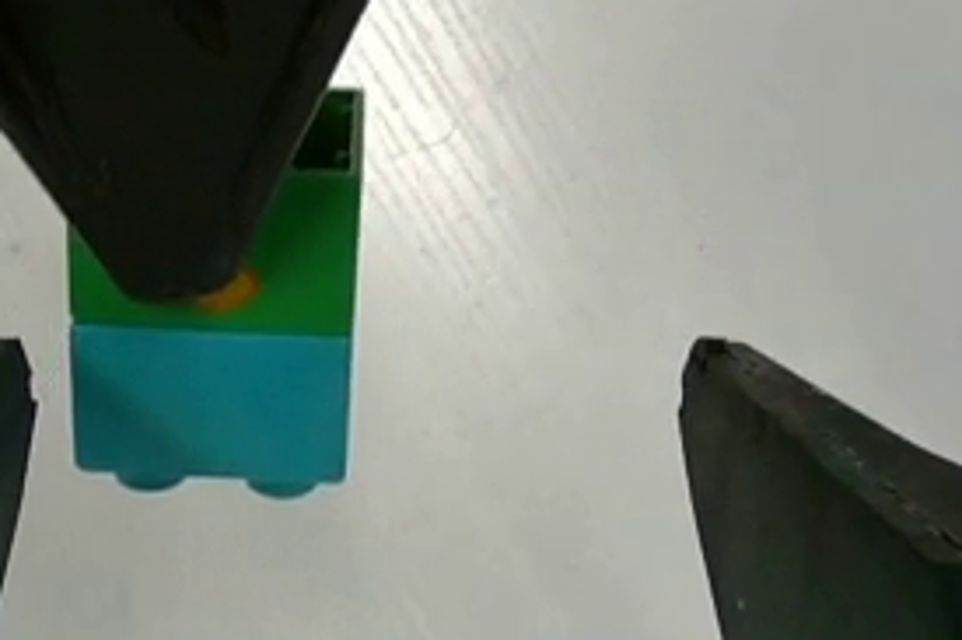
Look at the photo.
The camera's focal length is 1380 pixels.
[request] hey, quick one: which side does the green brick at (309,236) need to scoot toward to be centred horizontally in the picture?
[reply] Right.
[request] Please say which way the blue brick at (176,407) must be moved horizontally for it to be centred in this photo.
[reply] Right.
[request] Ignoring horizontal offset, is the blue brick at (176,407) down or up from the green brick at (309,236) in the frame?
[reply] Down.
